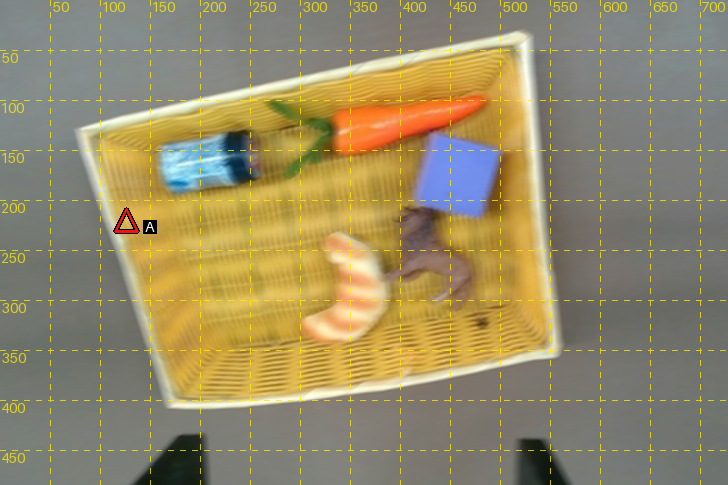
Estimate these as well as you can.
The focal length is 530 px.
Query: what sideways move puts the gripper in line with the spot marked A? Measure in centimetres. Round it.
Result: 23 left
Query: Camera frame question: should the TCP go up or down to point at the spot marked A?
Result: up
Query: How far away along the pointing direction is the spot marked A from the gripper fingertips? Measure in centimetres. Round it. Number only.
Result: 32
